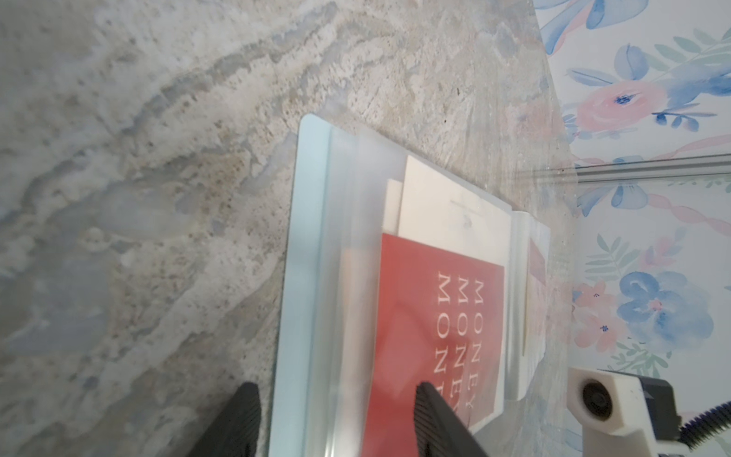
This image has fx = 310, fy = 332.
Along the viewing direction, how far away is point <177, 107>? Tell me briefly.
I'd estimate 7.6 centimeters.
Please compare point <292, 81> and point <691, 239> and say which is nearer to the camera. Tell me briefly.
That would be point <292, 81>.
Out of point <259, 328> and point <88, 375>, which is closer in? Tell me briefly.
I'd say point <88, 375>.
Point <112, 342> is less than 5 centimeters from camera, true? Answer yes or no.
no
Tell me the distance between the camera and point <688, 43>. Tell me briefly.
Somewhere near 47.1 centimeters.
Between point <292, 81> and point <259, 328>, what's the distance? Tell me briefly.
About 7.8 centimeters, straight-line.
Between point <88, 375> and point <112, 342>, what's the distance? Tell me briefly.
roughly 0.7 centimeters
